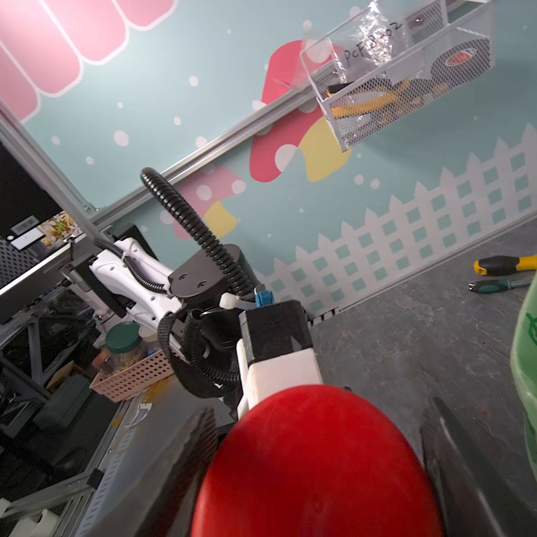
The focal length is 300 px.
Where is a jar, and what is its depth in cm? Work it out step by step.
Pixel: (124, 342)
Edge pixels: (117, 324), (134, 364)
Span in pixels = sqrt((134 - 117)^2 + (364 - 324)^2) = 43 px
Physical span: about 10.6 cm
Distance from the camera = focal length * physical span / span in pixels = 300 * 10.6 / 43 = 74.0 cm
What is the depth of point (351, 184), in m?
0.66
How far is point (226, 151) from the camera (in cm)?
58.8
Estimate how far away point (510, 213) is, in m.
0.71
